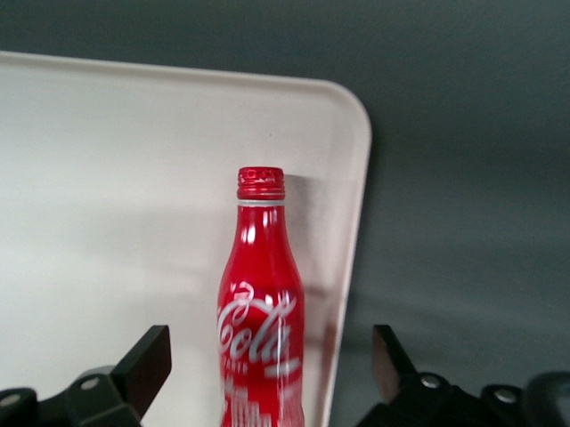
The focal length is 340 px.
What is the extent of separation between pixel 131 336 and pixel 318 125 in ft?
0.679

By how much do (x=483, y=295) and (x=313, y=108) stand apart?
168 mm

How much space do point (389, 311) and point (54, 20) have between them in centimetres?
32.4

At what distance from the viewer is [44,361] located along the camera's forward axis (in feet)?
0.873

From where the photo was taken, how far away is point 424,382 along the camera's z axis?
94 millimetres

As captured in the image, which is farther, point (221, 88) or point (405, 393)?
point (221, 88)

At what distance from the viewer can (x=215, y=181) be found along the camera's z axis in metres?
0.243

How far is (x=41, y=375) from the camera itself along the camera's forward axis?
26.7 cm

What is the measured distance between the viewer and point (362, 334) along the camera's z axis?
9.22 inches

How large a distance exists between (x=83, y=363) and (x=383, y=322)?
228 mm

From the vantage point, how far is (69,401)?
0.093 metres

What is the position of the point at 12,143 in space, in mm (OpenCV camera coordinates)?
(-214, -55, 263)

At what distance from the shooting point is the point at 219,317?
196 millimetres

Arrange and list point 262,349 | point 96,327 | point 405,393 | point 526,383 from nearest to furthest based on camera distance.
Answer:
1. point 405,393
2. point 262,349
3. point 526,383
4. point 96,327

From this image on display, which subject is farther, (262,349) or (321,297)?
(321,297)

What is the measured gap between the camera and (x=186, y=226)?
0.810 feet

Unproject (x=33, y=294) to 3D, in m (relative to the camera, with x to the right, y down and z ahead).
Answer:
(-0.200, 0.063, 0.265)
